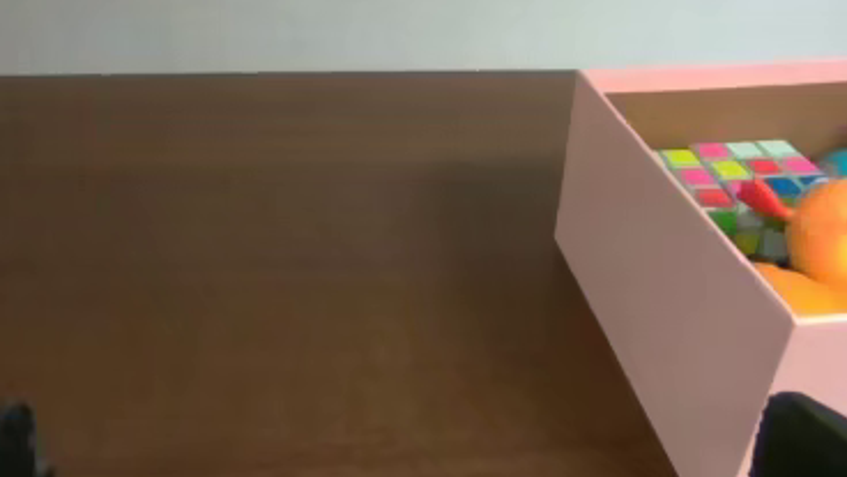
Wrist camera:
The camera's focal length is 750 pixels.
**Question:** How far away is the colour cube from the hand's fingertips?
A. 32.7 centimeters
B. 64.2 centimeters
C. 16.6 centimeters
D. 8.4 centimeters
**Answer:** A

